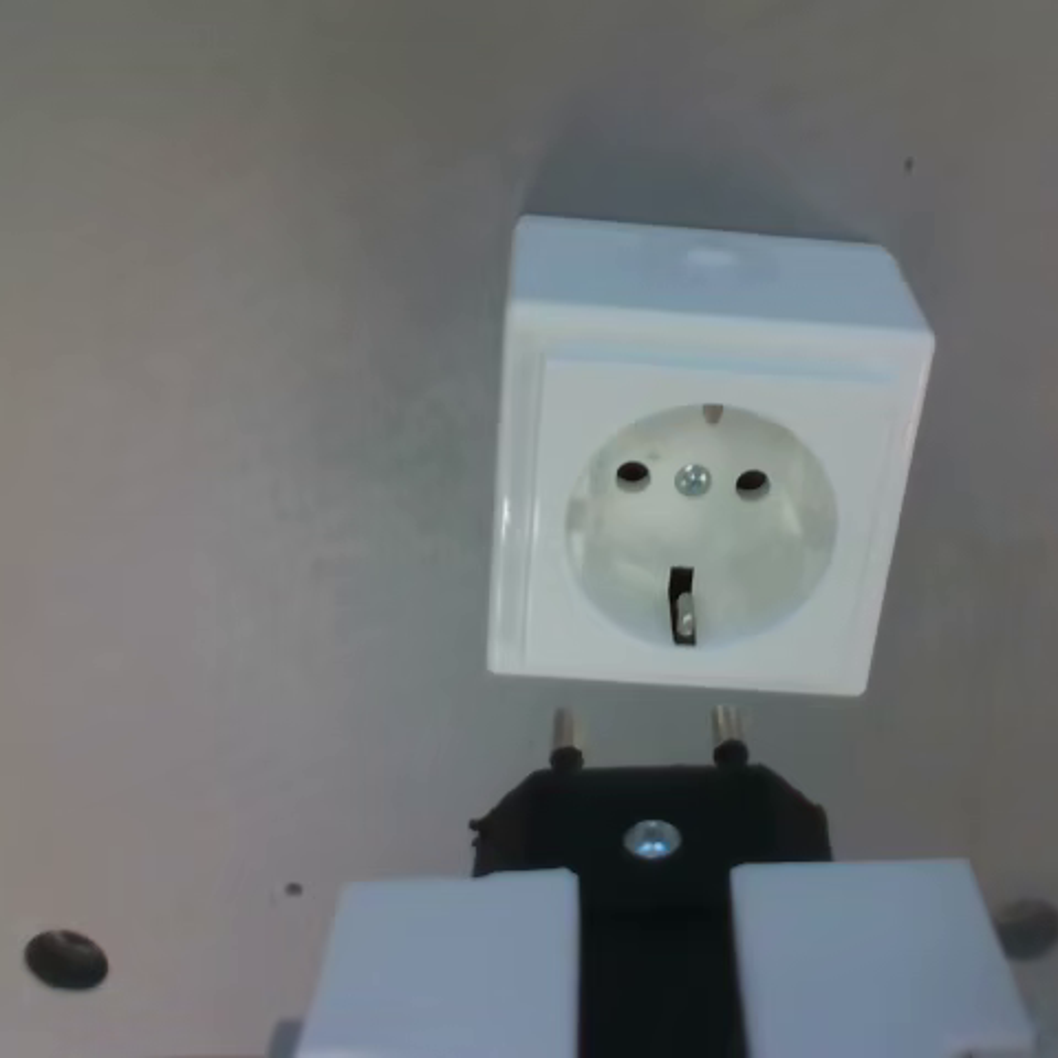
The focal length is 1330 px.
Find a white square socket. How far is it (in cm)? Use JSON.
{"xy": [713, 397], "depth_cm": 18.4}
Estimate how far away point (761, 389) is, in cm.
18.4
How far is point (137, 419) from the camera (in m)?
0.239
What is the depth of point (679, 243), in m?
0.216
